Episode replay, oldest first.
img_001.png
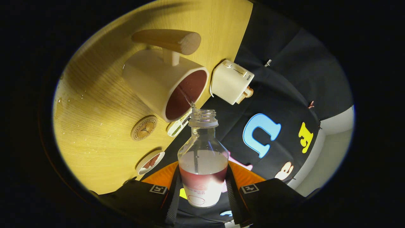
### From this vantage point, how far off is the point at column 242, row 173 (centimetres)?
9.5cm

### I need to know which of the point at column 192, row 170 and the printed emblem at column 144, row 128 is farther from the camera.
the printed emblem at column 144, row 128

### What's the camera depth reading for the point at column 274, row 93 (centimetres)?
75.5cm

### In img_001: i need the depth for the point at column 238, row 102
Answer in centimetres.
50.6cm

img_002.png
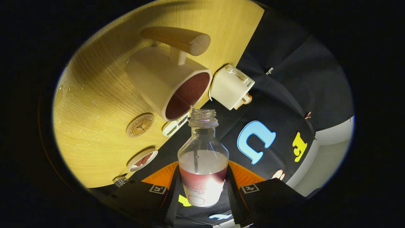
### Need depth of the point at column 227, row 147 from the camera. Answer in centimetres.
65.4cm

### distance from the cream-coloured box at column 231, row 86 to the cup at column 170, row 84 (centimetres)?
34.2cm

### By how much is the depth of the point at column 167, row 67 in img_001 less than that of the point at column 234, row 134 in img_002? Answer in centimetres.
57.5cm

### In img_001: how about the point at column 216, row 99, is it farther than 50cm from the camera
yes

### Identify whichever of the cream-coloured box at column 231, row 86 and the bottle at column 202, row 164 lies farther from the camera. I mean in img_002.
the cream-coloured box

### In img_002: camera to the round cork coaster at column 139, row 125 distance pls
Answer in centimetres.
23.8cm

